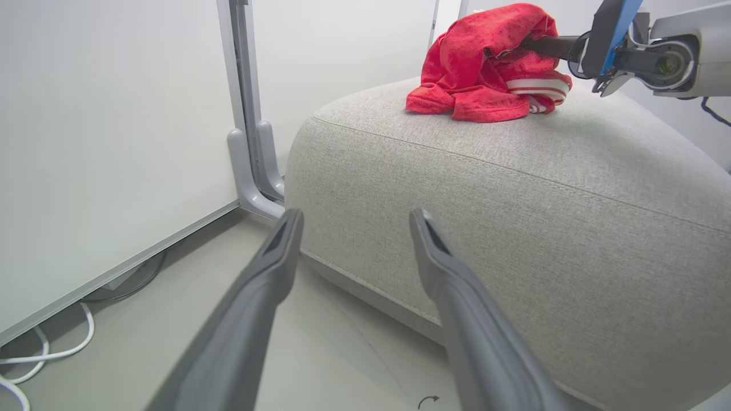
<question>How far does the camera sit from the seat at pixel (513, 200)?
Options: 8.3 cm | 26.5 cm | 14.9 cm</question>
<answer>26.5 cm</answer>
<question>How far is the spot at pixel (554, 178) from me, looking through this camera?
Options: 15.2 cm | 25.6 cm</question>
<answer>25.6 cm</answer>
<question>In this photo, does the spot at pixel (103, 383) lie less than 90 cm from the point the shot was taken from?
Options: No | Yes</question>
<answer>Yes</answer>
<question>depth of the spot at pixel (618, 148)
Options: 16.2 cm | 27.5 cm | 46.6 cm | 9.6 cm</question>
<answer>27.5 cm</answer>
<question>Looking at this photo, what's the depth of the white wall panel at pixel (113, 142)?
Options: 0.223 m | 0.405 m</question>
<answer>0.405 m</answer>
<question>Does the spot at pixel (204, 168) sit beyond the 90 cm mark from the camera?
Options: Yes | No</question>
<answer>No</answer>
